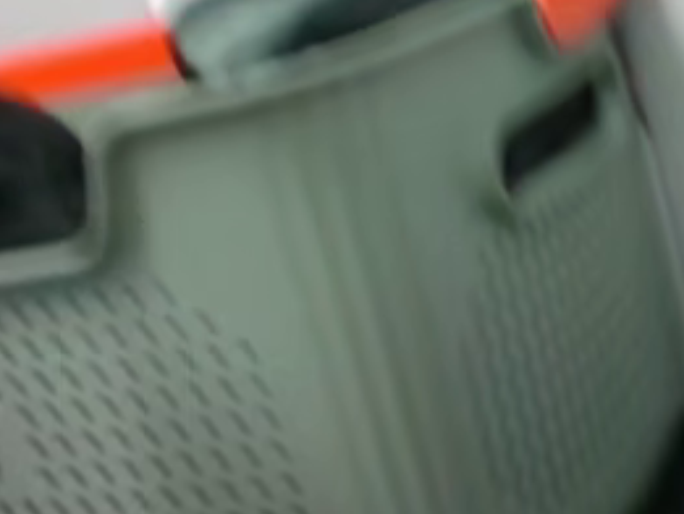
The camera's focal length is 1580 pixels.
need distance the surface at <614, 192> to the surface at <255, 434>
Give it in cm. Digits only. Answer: 16.9
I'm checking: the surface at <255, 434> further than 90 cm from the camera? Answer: No
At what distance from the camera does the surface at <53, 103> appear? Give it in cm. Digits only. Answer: 76.6
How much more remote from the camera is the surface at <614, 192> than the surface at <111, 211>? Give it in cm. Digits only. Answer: 11.1
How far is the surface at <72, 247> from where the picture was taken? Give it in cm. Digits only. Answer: 45.9
